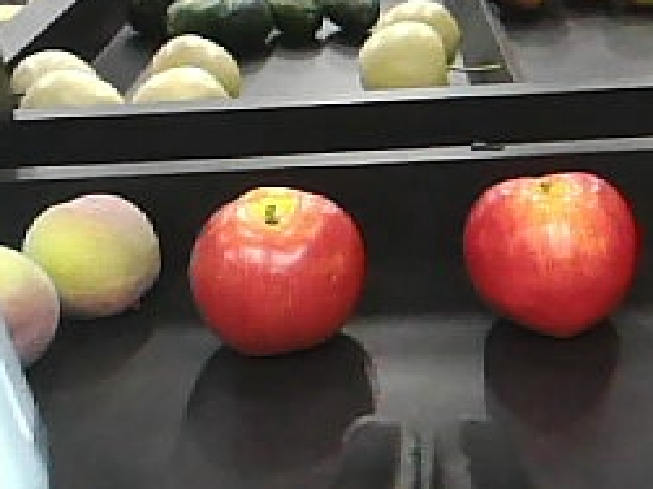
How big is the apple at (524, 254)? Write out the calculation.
Physical size ≈ 9.5 cm
Edge pixels: (464, 254), (636, 254)
Apparent size = 636 - 464 = 172 px
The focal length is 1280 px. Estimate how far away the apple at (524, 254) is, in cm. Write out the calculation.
Depth = focal length × physical size / apparent size = 1280 × 9.5 / 172 = 70.7 cm
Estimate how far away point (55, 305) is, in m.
0.73
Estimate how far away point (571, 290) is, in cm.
69.1
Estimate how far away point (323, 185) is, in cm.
81.0
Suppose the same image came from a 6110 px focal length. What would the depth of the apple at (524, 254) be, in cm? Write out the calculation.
Depth = focal length × physical size / apparent size = 6110 × 9.5 / 172 = 337.5 cm
